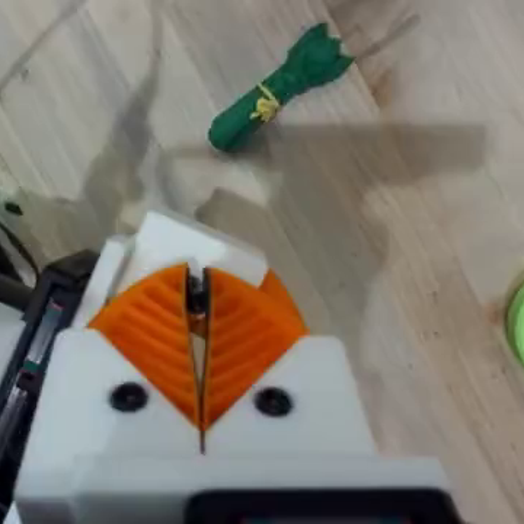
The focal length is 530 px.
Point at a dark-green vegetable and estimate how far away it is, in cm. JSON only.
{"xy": [277, 89], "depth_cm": 33.5}
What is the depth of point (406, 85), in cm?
34.1
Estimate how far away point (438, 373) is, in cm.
37.1
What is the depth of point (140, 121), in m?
0.374
